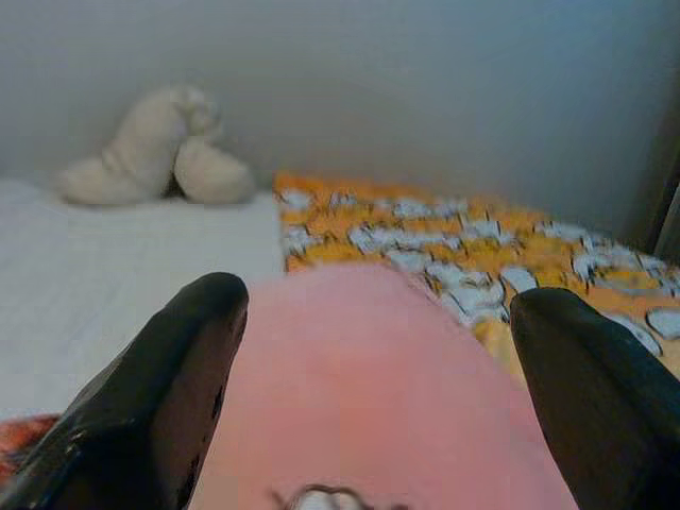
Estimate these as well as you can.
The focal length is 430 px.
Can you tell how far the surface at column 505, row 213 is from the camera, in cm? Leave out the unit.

117.1

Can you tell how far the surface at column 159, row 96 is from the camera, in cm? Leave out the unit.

107.6

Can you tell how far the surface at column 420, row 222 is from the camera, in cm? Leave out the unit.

105.0

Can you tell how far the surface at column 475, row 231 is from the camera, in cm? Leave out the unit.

100.9

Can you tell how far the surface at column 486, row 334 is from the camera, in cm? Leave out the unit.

45.1

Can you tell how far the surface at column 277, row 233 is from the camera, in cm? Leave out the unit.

93.3

